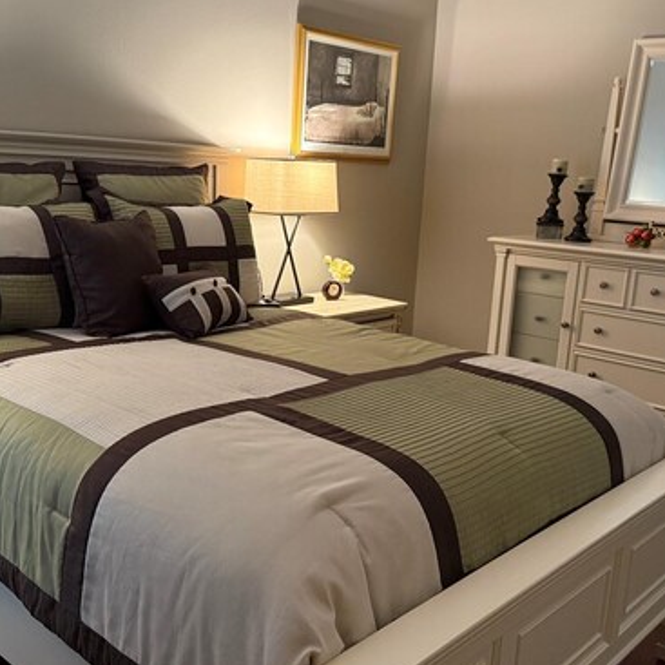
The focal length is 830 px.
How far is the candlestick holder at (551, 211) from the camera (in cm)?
377.3
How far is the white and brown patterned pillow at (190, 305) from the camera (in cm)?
246.3
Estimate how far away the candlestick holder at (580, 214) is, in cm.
369.3
